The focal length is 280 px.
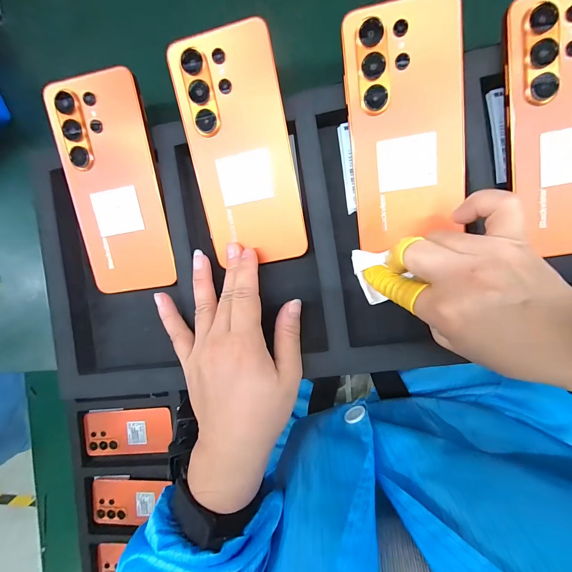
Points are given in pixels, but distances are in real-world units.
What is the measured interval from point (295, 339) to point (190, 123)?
184 millimetres

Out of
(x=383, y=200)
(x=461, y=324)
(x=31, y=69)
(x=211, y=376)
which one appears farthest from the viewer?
(x=31, y=69)

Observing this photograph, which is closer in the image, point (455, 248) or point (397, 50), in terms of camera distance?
point (455, 248)

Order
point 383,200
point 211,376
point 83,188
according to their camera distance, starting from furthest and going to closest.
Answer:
point 83,188
point 383,200
point 211,376

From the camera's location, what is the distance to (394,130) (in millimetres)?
203

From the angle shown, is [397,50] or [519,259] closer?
[519,259]

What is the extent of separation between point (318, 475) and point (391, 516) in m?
0.05

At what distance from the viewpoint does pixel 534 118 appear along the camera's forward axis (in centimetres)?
19.3

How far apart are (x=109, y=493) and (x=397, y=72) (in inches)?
29.31

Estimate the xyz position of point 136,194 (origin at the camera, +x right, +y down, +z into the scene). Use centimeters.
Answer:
(-12.3, -7.5, 23.2)

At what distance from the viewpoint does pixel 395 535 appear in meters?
0.16

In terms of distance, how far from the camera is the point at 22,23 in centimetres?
27.7

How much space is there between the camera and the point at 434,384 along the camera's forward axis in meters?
0.33

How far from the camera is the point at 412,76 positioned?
0.642ft

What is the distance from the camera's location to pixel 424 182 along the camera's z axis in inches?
8.21

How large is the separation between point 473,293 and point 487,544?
4.66 inches

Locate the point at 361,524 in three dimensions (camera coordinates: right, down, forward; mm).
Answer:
(40, 125, 148)

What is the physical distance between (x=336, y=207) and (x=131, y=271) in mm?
185

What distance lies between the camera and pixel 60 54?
0.940 ft

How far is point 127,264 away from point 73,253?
0.173 ft

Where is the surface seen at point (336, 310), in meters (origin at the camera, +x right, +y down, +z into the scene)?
(0.038, 0.019, 0.216)

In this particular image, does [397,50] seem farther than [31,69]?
No

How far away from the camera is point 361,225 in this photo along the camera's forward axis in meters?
0.22
